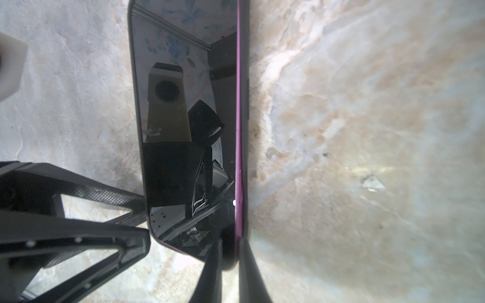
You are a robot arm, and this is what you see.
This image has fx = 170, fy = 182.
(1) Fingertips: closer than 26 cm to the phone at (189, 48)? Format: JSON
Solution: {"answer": true}
